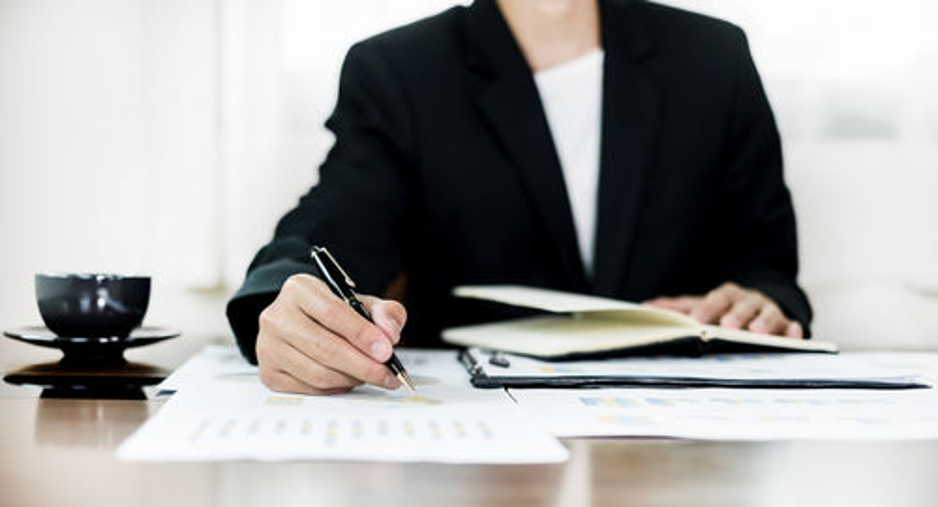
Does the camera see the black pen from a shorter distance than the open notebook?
yes
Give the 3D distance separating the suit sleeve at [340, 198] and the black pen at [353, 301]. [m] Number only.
0.47
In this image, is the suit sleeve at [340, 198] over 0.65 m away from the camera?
yes
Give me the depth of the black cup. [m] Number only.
1.02
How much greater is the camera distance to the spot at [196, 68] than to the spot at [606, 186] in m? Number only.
0.21
